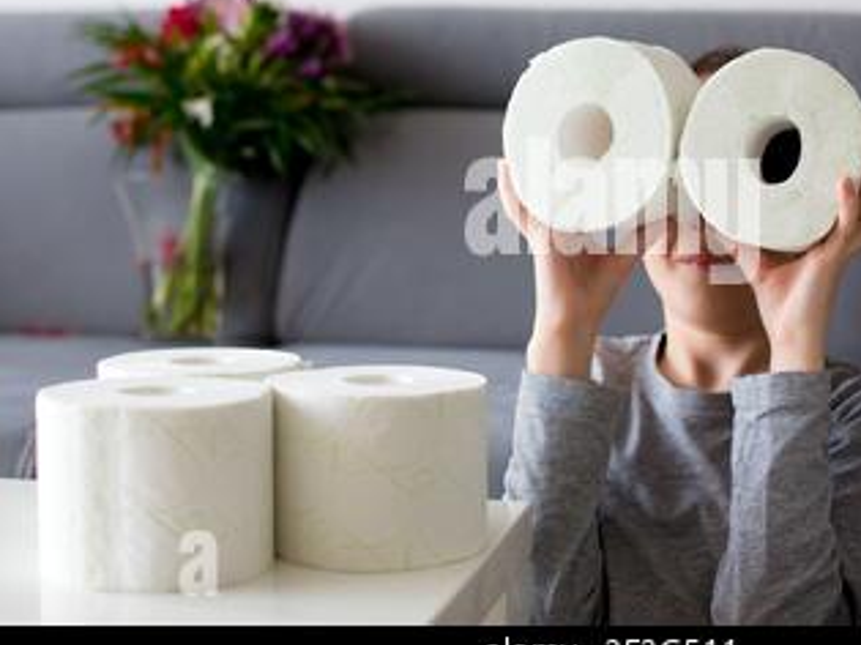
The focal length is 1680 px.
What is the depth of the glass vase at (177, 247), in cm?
264.8
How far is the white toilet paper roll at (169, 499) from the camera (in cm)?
89.6
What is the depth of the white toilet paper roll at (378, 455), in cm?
94.5
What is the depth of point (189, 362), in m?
1.083
